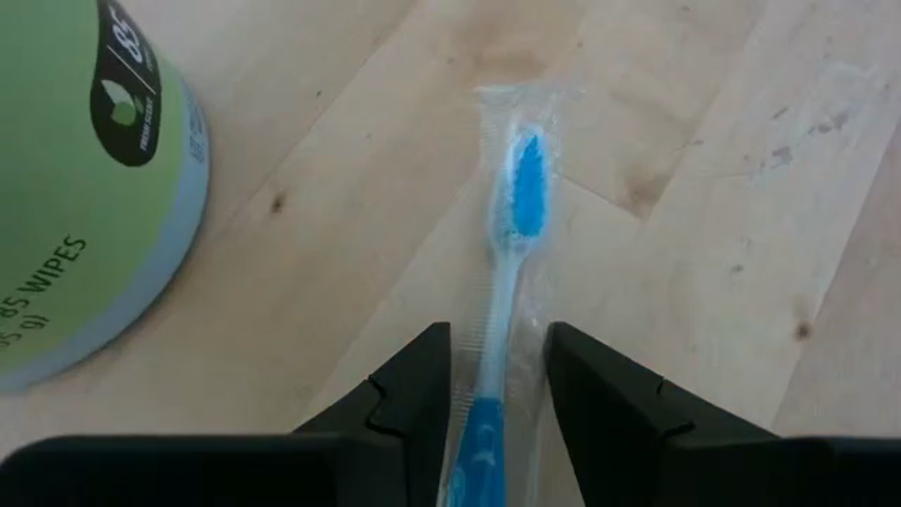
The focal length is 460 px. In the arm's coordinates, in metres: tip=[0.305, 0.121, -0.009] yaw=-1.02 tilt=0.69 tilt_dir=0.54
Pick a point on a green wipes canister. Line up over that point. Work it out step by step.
Green wipes canister: pixel (71, 183)
Spot straight below the gripper: (496, 337)
Error right in the picture ≈ -0.079 m
Error up in the picture ≈ 0.020 m
Picture right, in the arm's axes = (cos(yaw), sin(yaw)) = (cos(-1.02), sin(-1.02)) = (0.523, -0.852)
Picture up, in the arm's axes = (-sin(yaw), cos(yaw)) = (0.852, 0.523)
Move = error right * picture right + error up * picture up = -0.079 * (0.523, -0.852) + 0.020 * (0.852, 0.523) = (-0.024, 0.078) m
New position = tip + move = (0.305, 0.121) + (-0.024, 0.078) = (0.281, 0.199) m
Distance to move = sqrt((-0.024)^2 + 0.078^2) = 0.082 m
Lined up before the move (within 0.02 m)? 0.082 >= 0.02, so no
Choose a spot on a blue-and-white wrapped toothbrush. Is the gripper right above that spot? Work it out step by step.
Blue-and-white wrapped toothbrush: pixel (510, 224)
Spot straight below the gripper: (496, 337)
Error right in the picture ≈ 0.004 m
Error up in the picture ≈ 0.028 m
Picture right, in the arm's axes = (cos(yaw), sin(yaw)) = (cos(-1.02), sin(-1.02)) = (0.523, -0.852)
Picture up, in the arm's axes = (-sin(yaw), cos(yaw)) = (0.852, 0.523)
Move = error right * picture right + error up * picture up = 0.004 * (0.523, -0.852) + 0.028 * (0.852, 0.523) = (0.026, 0.011) m
New position = tip + move = (0.305, 0.121) + (0.026, 0.011) = (0.331, 0.132) m
Distance to move = sqrt(0.026^2 + 0.011^2) = 0.028 m
Lined up (within 0.02 m)? 0.028 >= 0.02, so no
